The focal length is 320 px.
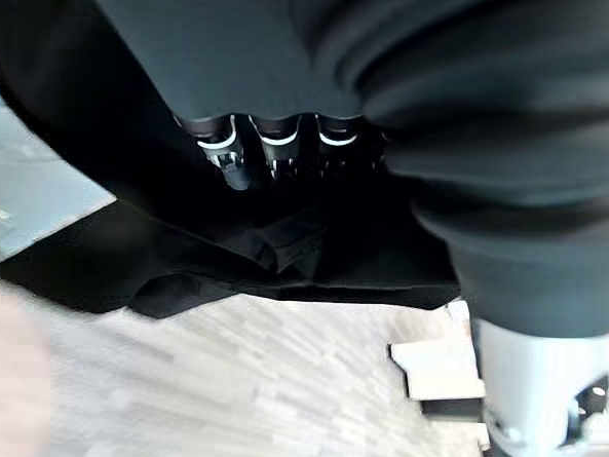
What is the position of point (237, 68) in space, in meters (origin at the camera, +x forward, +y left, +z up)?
(0.077, 0.015, 0.037)

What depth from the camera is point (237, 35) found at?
0.068 m

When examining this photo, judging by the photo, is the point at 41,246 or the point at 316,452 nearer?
the point at 41,246

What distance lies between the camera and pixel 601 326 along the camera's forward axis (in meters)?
0.066

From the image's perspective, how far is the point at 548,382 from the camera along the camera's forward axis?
0.261ft

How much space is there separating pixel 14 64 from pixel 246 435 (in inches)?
39.87

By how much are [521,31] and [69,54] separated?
14.7cm

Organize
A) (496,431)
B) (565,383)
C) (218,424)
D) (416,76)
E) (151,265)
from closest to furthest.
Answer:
1. (416,76)
2. (565,383)
3. (496,431)
4. (151,265)
5. (218,424)

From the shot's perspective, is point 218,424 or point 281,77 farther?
point 218,424

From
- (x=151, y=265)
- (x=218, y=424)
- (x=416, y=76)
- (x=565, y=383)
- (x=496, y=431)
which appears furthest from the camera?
(x=218, y=424)

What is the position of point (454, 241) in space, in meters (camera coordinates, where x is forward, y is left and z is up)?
(0.074, -0.035, -0.003)

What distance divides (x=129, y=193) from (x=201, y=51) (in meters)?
0.105

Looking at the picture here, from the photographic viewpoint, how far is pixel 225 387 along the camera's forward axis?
89.0cm

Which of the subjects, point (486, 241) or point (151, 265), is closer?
point (486, 241)

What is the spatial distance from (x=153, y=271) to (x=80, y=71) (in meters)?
0.111

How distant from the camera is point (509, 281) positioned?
0.069 metres

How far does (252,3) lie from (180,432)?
0.950 metres

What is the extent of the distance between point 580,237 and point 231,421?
101.6 cm

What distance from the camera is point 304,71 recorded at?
74mm

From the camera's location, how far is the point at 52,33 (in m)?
0.123

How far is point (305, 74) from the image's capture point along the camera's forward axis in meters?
0.075

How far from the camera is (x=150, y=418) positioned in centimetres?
74.2

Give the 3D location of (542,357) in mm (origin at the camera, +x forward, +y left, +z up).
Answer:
(76, -60, -32)
